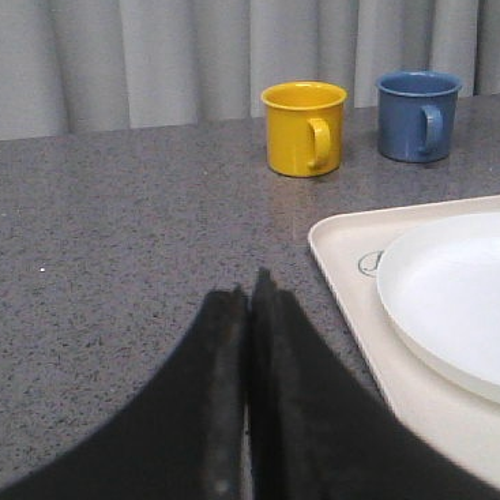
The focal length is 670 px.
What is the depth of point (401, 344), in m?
0.376
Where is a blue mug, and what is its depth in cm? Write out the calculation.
Position in the image: (417, 100)
Endpoints: (379, 116), (454, 116)
Span in the image = 454 − 379 = 75 px
True span ≈ 6.6 cm
Distance = focal length × true span / span in the image = 670 × 6.6 / 75 = 59.0 cm
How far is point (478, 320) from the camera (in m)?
0.389
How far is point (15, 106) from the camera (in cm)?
70.1
